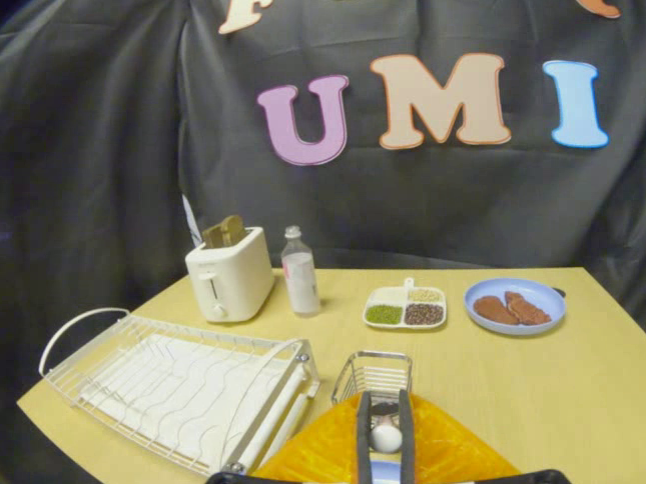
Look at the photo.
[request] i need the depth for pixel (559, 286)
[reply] 0.582 metres
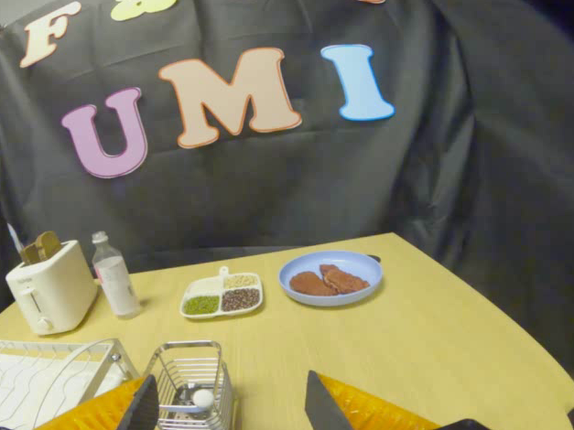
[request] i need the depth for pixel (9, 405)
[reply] 0.211 metres
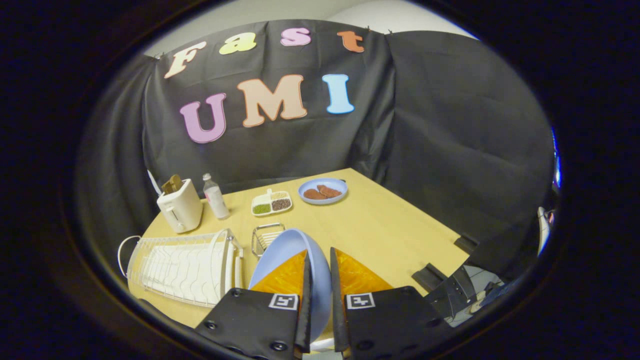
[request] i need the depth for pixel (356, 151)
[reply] 1.014 metres
